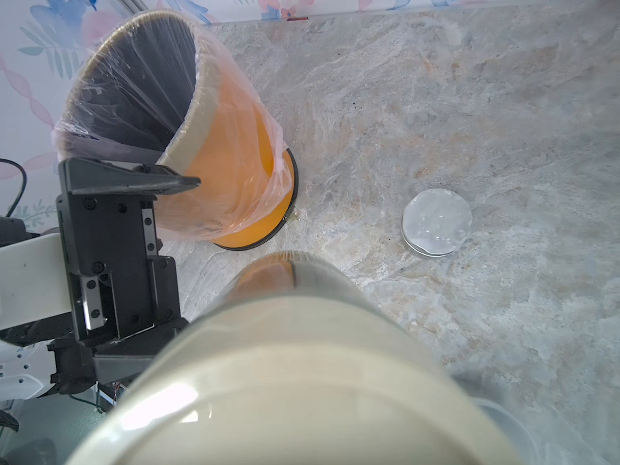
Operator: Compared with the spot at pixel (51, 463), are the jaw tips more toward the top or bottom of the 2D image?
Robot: top
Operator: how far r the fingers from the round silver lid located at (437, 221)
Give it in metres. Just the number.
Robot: 0.322
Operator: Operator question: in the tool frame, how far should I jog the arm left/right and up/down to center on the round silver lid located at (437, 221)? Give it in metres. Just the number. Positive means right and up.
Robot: [0.178, -0.048]
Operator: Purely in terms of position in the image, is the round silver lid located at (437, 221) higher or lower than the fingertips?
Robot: higher
